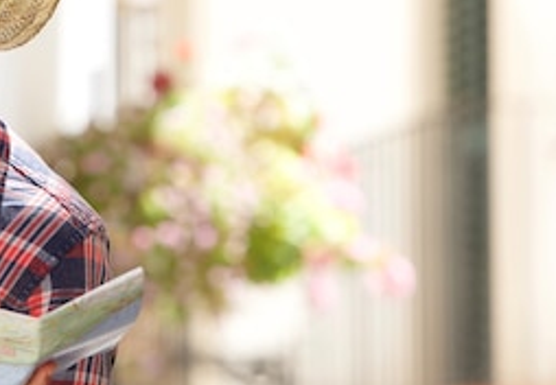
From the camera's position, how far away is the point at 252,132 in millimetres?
9063

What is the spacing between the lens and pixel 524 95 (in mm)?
16094

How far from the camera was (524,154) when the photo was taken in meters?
16.2

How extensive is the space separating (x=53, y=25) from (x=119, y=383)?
3.50 meters

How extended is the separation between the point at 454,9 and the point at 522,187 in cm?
174

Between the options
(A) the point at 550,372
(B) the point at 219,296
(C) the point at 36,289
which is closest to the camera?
(C) the point at 36,289

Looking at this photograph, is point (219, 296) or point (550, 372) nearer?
point (219, 296)

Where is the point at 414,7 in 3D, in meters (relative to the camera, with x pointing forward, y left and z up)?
(17.44, -0.88, 1.19)

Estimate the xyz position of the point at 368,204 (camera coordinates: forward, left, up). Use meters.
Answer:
(16.85, -0.56, -0.07)

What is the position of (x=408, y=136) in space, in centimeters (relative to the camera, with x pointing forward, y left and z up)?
(1692, -81, 35)

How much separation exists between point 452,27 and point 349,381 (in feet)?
8.18

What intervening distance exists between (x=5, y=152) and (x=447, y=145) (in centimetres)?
1437

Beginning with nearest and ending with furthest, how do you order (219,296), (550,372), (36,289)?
(36,289) → (219,296) → (550,372)

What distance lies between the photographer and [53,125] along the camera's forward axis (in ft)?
26.6

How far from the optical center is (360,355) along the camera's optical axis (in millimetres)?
16504

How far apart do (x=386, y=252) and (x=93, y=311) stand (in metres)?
7.61

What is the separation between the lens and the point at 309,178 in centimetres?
917

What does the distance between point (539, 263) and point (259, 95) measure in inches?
286

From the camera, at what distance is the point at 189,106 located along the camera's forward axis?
885cm

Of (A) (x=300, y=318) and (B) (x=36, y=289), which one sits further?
(A) (x=300, y=318)

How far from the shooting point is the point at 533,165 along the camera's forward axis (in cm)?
1613

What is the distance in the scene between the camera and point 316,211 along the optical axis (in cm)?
906
